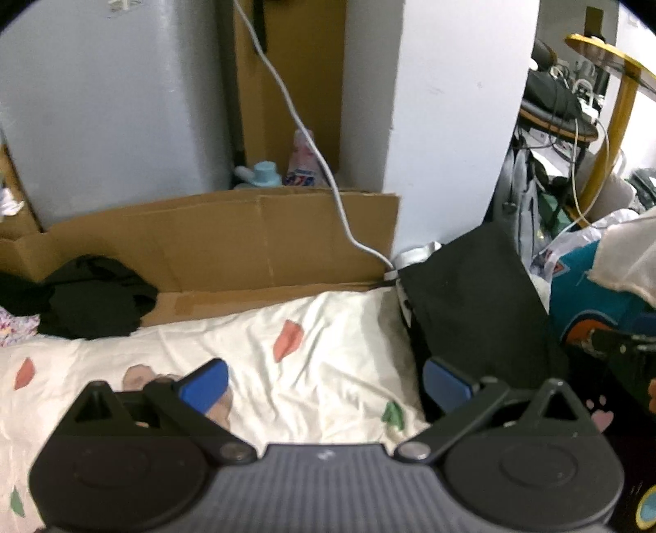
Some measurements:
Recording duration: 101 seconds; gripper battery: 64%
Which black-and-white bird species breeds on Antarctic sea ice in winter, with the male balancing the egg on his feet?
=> The emperor penguin
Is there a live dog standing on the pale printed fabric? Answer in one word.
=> No
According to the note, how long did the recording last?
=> 101 seconds
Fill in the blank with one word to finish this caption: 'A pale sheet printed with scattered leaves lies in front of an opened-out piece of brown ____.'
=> Cardboard
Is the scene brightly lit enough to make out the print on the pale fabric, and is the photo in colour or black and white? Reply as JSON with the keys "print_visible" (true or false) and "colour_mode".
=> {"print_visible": true, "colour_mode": "colour"}
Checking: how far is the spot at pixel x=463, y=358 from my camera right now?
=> 410 mm
